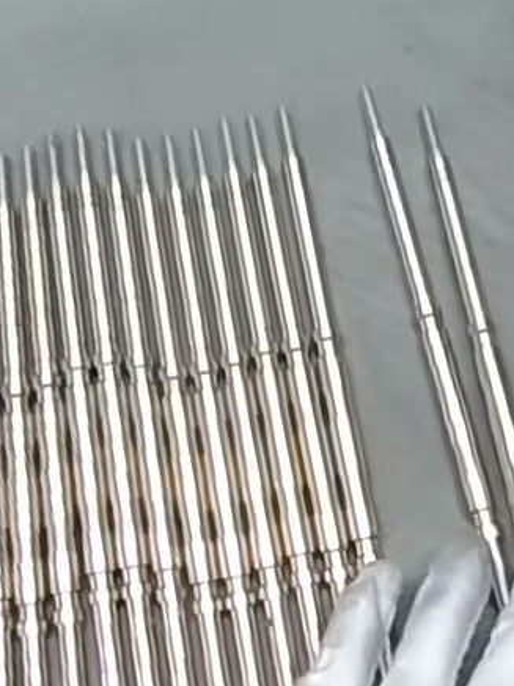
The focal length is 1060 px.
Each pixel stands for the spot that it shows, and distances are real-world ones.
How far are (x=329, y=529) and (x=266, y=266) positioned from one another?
0.296 feet

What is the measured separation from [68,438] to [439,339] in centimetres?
12.3

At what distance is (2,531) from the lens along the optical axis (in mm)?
326

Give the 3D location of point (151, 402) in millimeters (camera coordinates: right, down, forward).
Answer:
(-33, 19, 338)

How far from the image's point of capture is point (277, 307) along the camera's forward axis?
1.140 feet

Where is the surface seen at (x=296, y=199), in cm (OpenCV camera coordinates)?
(1.4, -4.8, 36.2)

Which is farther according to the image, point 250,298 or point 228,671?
point 250,298

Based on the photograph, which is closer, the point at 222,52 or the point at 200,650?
the point at 200,650

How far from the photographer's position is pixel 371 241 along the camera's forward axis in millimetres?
360

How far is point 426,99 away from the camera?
379mm

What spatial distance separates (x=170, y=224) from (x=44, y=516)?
106 mm

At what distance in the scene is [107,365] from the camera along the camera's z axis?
13.53 inches

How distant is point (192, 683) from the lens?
307 mm

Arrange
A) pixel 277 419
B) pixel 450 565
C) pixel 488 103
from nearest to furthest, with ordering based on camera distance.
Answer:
pixel 450 565, pixel 277 419, pixel 488 103

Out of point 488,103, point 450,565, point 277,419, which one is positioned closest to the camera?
point 450,565

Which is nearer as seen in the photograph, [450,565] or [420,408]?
[450,565]

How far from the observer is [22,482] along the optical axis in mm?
331

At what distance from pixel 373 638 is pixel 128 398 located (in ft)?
0.36

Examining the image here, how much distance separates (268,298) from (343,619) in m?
0.11

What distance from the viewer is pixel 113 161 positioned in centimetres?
37.4

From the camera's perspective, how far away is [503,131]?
375 millimetres

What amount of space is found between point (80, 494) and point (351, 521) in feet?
0.28

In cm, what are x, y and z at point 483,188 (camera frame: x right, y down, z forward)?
(7.9, -5.4, 37.0)
